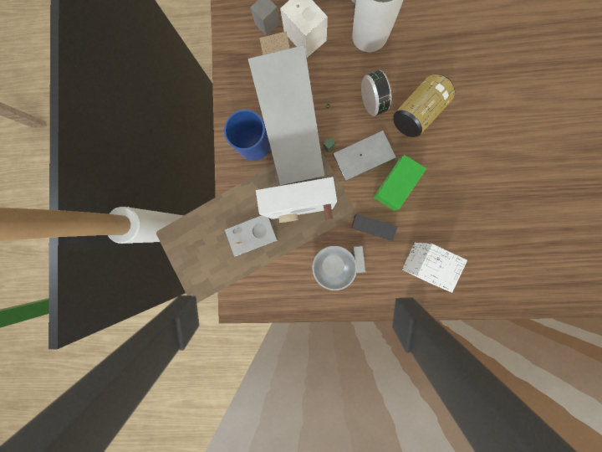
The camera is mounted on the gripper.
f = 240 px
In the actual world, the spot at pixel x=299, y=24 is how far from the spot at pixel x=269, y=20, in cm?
9.4
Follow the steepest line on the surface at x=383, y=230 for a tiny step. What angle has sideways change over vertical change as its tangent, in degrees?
90
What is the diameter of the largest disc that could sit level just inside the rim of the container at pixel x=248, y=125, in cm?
8.0
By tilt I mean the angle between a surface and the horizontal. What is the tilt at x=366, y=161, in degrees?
0
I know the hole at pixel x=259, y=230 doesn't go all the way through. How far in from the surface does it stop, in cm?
1.0
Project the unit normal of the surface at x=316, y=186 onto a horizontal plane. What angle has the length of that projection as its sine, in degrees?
0
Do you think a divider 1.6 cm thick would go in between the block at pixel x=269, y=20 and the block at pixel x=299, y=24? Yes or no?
Yes.
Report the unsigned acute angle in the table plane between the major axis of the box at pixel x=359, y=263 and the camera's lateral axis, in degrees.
84
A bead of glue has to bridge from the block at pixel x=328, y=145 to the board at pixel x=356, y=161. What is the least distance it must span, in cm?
1.2
